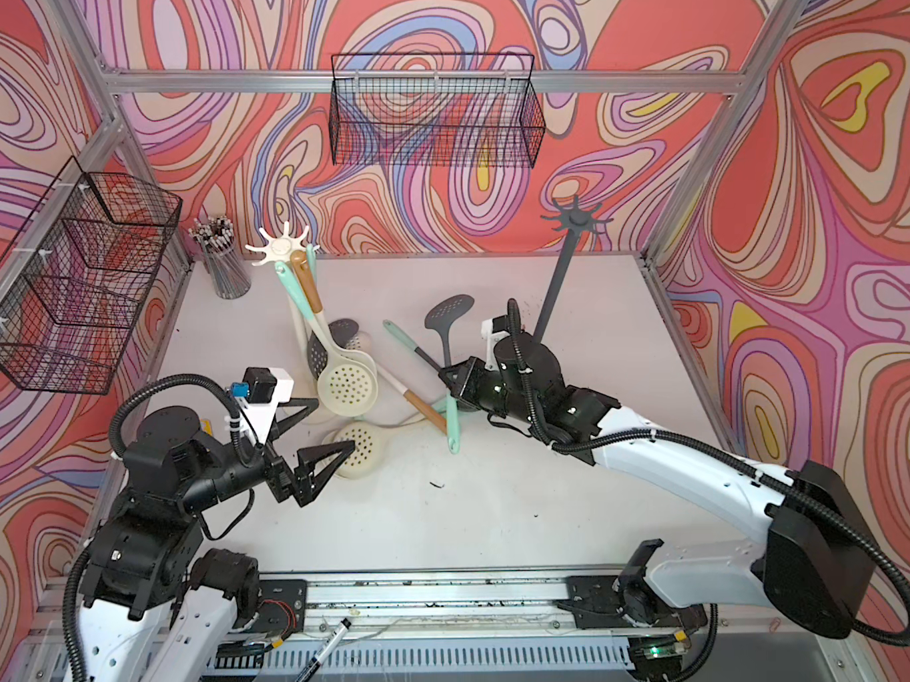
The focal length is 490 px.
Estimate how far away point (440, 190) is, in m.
1.130
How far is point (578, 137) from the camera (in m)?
1.029
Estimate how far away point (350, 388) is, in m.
0.829
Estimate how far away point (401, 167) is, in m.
1.079
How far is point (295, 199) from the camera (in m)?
1.136
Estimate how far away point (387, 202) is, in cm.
115.1
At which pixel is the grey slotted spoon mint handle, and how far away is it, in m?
(397, 332), 1.075 m
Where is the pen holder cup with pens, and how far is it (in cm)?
(213, 237), 101.2 cm
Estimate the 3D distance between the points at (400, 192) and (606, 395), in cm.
69.5
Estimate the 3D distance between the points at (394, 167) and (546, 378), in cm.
64.9
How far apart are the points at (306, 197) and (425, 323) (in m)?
0.454
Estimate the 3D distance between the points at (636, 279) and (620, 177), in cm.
25.8
